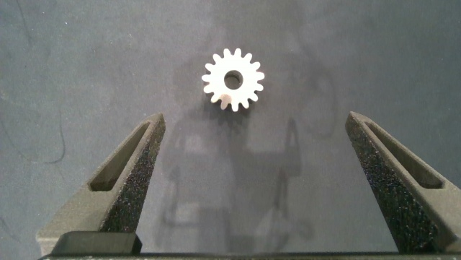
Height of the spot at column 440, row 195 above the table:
0.15 m.
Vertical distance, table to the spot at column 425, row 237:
0.16 m.
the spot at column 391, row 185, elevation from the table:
0.14 m.
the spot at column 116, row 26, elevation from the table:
0.00 m.
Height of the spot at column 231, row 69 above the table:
0.03 m.
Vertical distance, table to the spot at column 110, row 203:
0.15 m.
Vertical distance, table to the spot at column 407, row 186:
0.15 m.
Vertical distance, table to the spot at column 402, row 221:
0.15 m.
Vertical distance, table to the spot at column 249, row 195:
0.00 m.
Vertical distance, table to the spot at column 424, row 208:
0.16 m.
